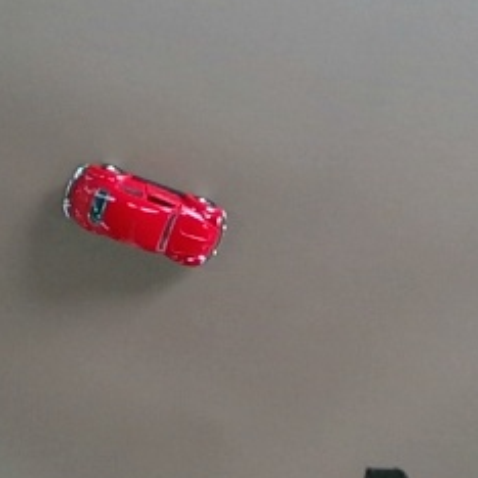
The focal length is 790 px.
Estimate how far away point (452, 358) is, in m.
0.60
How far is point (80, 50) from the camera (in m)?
0.53
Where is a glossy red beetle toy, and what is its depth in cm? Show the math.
Location: (141, 213)
Opposite edges: (69, 186), (218, 241)
Apparent size = sqrt((218 - 69)**2 + (241 - 186)**2) = 159 px
Real size ~ 10.9 cm
Distance = focal length * real size / apparent size = 790 * 10.9 / 159 = 54.2 cm
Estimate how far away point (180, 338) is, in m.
0.59
